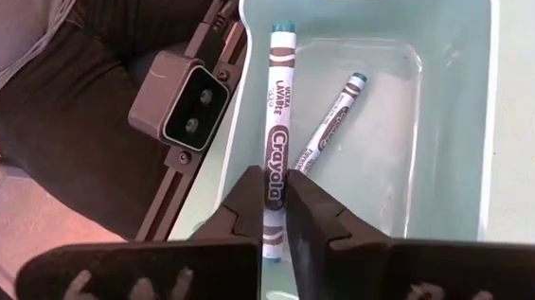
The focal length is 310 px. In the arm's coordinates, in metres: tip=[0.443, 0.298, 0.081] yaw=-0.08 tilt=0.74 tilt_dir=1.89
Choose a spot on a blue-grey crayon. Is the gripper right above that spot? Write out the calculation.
Blue-grey crayon: pixel (276, 139)
Spot straight below the gripper: (307, 200)
Offset right in the picture ≈ 0.002 m
Offset up in the picture ≈ 0.013 m
Picture right, in the arm's axes = (cos(yaw), sin(yaw)) = (cos(-0.08), sin(-0.08)) = (0.997, -0.080)
Picture up, in the arm's axes = (-sin(yaw), cos(yaw)) = (0.080, 0.997)
Move = offset right * picture right + offset up * picture up = 0.002 * (0.997, -0.080) + 0.013 * (0.080, 0.997) = (0.003, 0.013) m
New position = tip + move = (0.443, 0.298) + (0.003, 0.013) = (0.446, 0.311) m
Distance to move = sqrt(0.003^2 + 0.013^2) = 0.013 m
Lined up (within 0.02 m)? 0.013 < 0.02, so yes
